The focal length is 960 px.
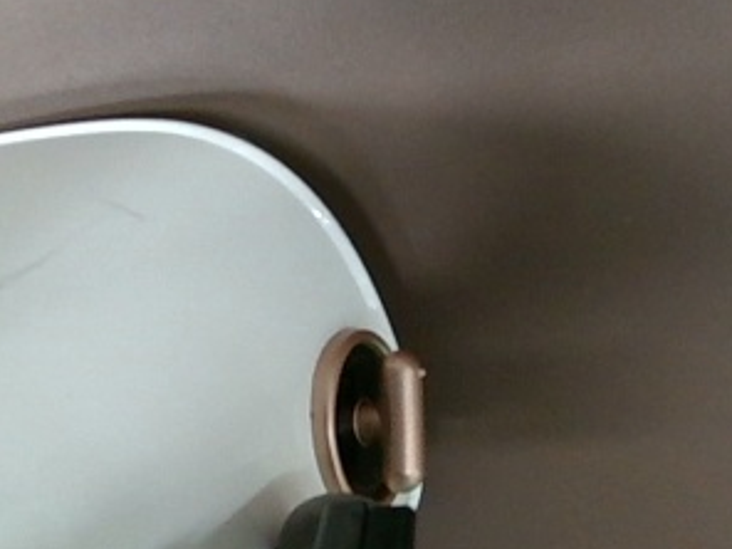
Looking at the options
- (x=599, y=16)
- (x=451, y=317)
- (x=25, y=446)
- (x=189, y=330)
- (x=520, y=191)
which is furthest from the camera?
(x=451, y=317)

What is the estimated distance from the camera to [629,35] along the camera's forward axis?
7.38 inches

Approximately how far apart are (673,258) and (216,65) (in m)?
0.113

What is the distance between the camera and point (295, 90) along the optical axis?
0.218 meters

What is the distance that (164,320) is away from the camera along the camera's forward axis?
165 mm

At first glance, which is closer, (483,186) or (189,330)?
(189,330)

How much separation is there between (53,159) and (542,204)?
10.6 centimetres

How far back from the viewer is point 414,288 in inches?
9.24

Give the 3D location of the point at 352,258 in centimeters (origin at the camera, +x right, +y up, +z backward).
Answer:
(-0.3, 0.4, -21.7)

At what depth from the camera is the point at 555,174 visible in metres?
0.208

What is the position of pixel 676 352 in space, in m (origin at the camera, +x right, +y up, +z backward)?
(0.073, -0.018, -0.220)

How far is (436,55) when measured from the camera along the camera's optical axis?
0.666 ft

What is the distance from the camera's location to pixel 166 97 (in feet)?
0.755

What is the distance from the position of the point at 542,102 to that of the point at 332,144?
0.166ft

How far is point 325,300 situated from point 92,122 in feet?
0.221

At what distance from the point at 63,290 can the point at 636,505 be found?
0.519 feet

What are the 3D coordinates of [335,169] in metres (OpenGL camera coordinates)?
(-0.007, 0.025, -0.225)

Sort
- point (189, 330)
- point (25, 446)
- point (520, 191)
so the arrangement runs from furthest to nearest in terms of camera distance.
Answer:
point (520, 191) > point (189, 330) > point (25, 446)

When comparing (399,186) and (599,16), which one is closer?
(599,16)

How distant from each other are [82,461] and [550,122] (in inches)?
4.60

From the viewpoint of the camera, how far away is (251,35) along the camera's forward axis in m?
0.215

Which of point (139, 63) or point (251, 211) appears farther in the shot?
point (139, 63)

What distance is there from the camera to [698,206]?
200 mm
